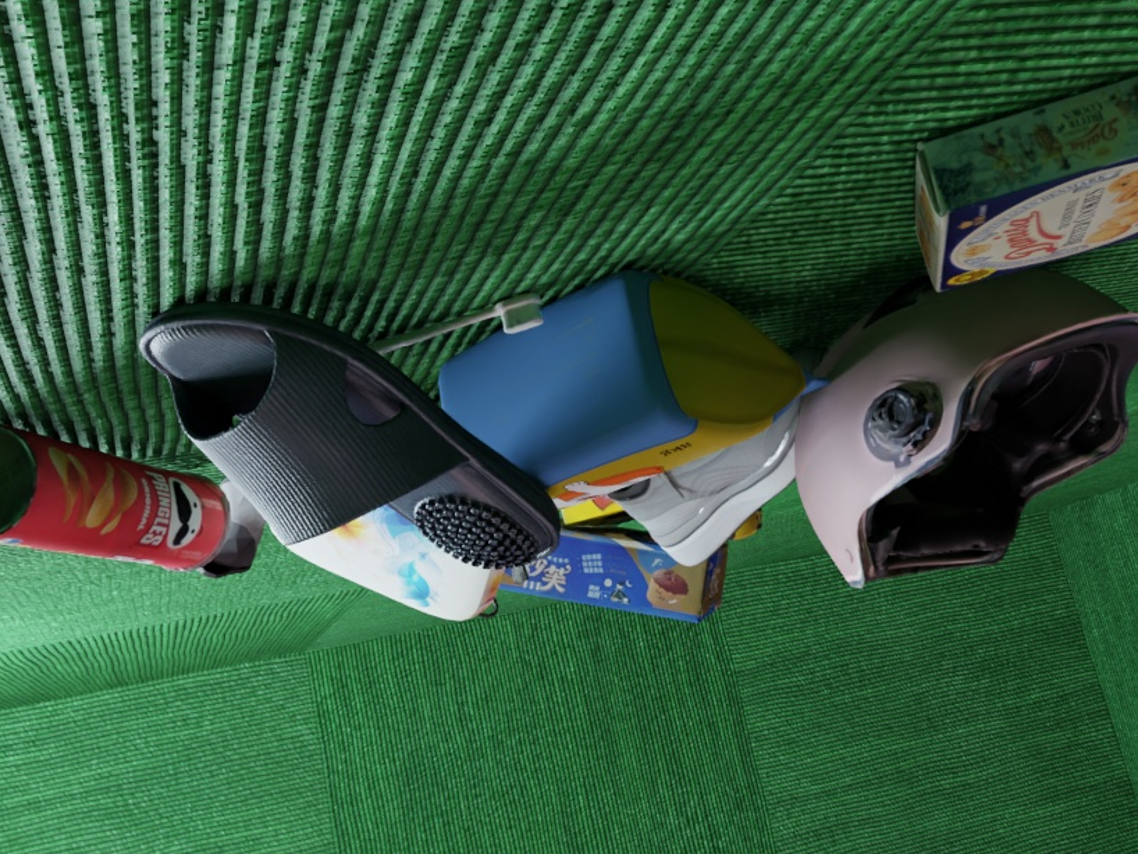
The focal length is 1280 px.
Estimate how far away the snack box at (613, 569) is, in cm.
126.3
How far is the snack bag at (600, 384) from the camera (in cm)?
78.7
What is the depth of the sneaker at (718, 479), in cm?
102.8
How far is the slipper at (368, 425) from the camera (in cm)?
66.1
